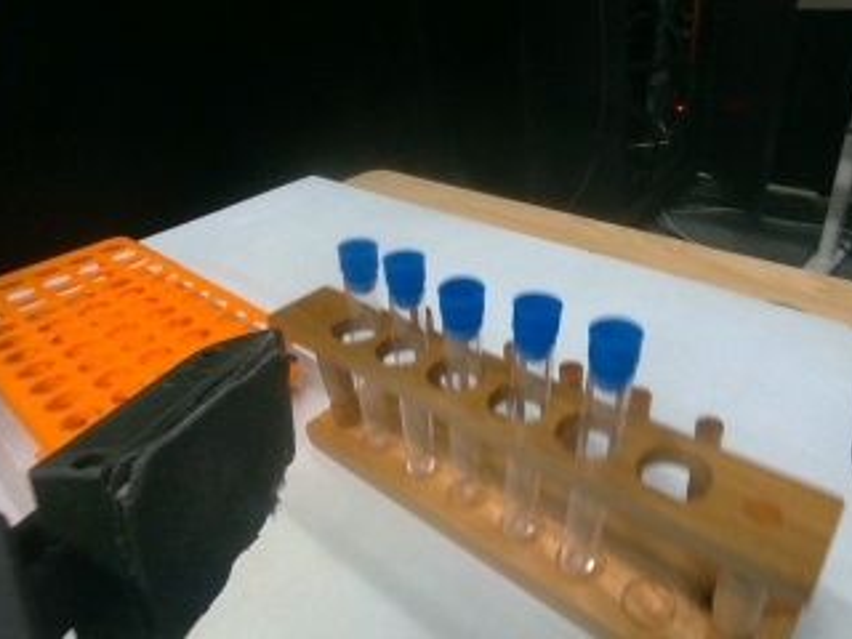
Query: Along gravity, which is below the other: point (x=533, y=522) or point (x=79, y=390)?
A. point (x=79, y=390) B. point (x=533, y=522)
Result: B
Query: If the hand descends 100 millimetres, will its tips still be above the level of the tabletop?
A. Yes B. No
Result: A
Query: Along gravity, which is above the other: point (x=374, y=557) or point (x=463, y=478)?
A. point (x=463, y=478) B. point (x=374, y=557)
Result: A
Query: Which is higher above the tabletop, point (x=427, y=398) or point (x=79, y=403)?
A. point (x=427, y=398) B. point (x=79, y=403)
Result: A
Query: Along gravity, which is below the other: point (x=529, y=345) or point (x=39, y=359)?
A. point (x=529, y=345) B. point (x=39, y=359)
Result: B
